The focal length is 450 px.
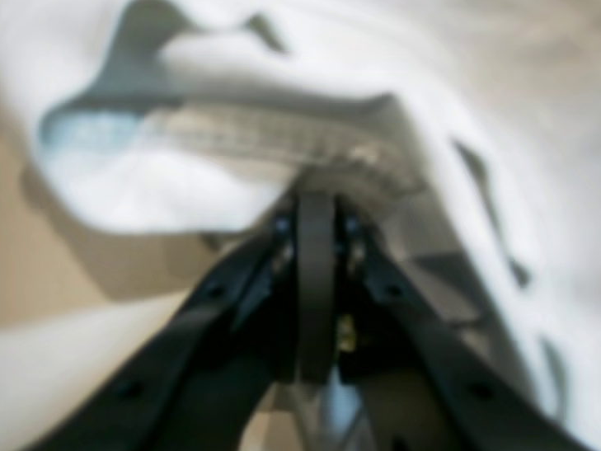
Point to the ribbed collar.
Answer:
(269, 138)

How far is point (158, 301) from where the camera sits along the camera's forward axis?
0.421 feet

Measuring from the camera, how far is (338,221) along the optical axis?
4.25 inches

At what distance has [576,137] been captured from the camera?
0.483ft

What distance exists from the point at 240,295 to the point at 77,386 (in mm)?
70

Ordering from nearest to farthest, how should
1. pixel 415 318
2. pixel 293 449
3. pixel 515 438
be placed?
pixel 515 438
pixel 415 318
pixel 293 449

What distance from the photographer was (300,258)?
0.099 m

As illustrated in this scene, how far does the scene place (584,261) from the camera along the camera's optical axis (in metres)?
0.139

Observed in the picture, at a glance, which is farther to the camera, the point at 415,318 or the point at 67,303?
the point at 67,303

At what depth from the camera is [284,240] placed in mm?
102

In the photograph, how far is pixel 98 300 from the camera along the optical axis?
0.420 ft

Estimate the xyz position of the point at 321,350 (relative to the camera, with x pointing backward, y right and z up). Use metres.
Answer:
(-0.097, 0.005, -0.028)

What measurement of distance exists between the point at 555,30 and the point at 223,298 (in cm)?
14.8

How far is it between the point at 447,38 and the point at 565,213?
7.1 cm

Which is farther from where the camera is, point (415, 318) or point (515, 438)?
point (415, 318)

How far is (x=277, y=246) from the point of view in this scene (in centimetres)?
10.1

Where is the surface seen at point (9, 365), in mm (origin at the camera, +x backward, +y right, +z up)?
(-124, -80, -39)
